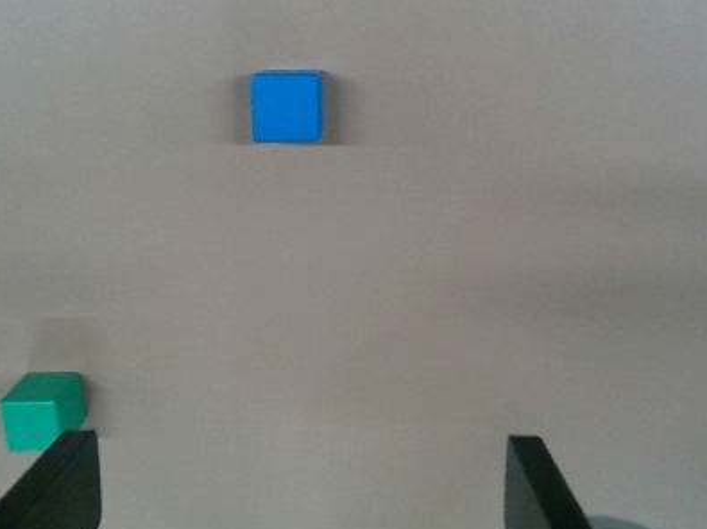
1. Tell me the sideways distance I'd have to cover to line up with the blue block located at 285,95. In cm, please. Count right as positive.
-3.6
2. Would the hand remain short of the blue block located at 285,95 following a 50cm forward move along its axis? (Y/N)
N
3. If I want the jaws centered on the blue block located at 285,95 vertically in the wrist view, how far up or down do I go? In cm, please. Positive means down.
-9.6
